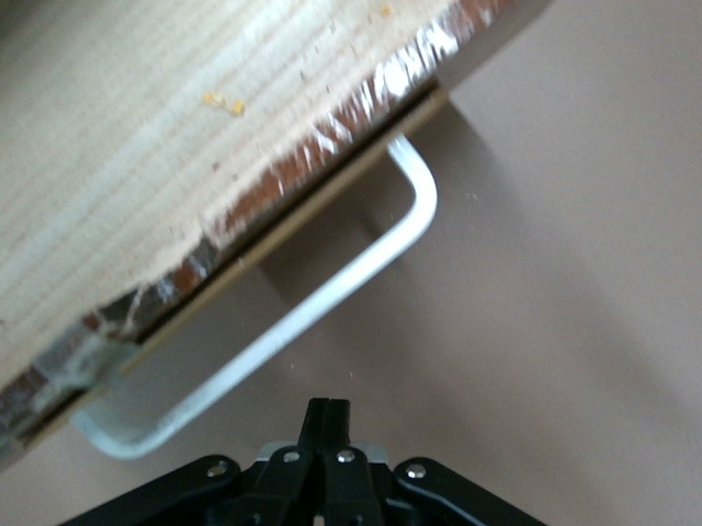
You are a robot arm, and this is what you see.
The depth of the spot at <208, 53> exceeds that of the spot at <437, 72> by 62 millimeters.
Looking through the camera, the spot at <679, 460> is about 290 millimeters away.
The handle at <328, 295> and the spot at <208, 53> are 114 millimeters apart.
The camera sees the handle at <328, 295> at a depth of 154 millimeters.
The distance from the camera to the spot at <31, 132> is 188 millimeters.
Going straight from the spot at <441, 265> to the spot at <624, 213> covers 124 millimeters.
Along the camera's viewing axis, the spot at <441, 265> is 293 millimeters out.
